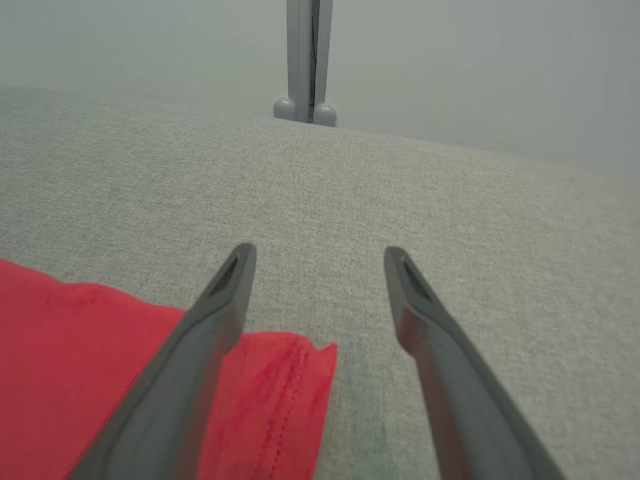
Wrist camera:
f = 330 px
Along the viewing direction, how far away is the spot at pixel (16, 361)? 12.0cm or so.
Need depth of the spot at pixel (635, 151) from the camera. 48.6cm from the camera.
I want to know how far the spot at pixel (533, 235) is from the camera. It's roughly 19.4cm from the lens.
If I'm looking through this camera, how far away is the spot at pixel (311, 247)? Looks like 17.3cm.
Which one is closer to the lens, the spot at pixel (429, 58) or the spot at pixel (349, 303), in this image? The spot at pixel (349, 303).
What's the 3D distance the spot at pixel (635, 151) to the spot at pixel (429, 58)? 36.2cm or so.
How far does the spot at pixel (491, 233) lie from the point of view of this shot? About 19.3cm.
